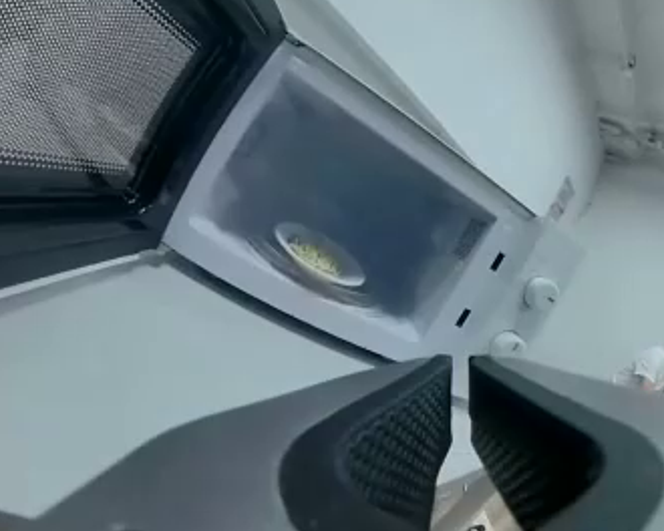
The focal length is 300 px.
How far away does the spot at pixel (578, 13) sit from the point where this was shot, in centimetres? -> 133.3 cm
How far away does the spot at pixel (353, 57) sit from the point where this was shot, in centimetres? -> 126.0 cm
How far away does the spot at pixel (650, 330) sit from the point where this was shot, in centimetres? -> 195.8 cm
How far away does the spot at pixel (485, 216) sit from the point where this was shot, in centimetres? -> 31.3 cm
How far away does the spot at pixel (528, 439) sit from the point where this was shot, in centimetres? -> 6.9 cm
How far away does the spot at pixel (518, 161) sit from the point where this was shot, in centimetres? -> 192.3 cm
